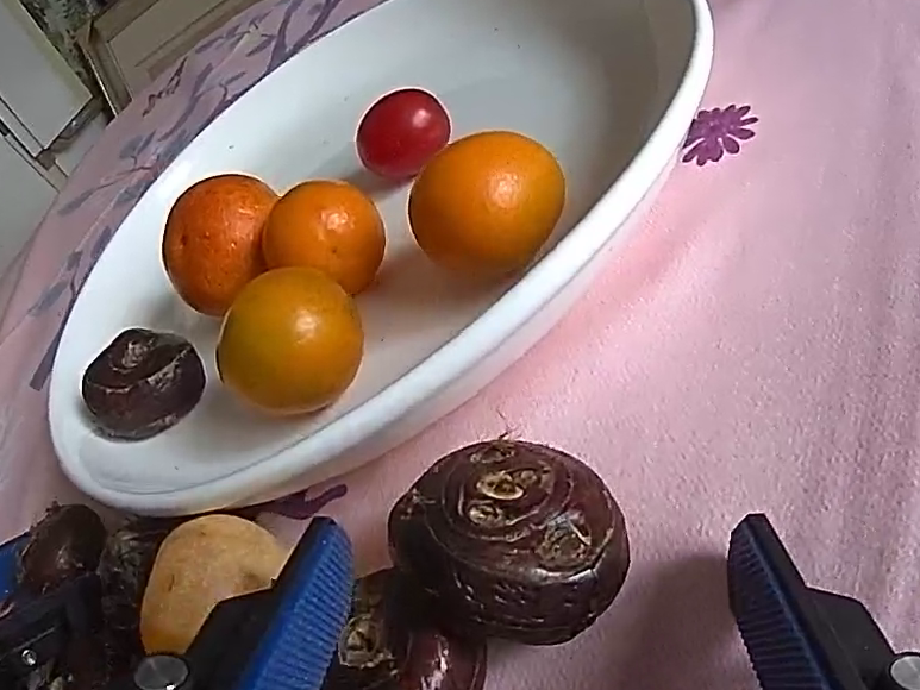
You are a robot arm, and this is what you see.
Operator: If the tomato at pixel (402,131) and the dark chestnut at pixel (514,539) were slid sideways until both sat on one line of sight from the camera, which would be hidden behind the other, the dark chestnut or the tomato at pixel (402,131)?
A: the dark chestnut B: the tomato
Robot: B: the tomato
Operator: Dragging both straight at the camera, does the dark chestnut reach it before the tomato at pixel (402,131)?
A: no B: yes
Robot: B: yes
